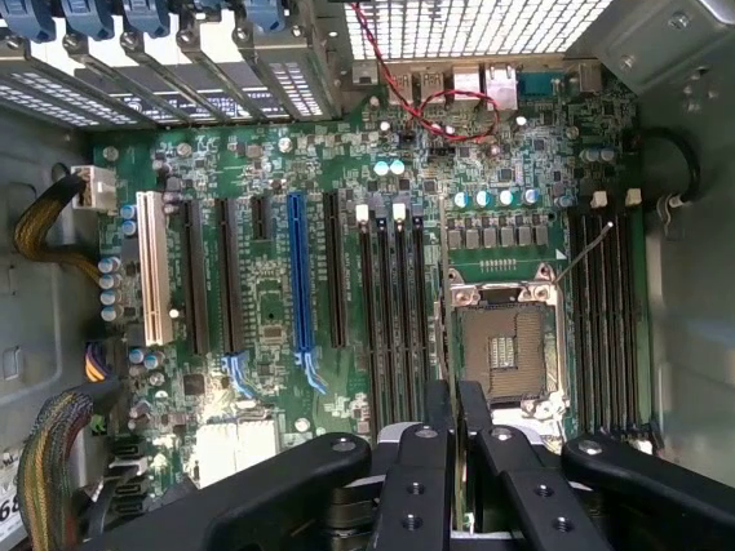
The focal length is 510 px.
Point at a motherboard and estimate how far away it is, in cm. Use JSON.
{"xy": [308, 271], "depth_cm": 29.8}
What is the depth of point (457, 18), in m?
0.216
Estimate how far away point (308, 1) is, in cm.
19.1
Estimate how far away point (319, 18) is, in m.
0.210
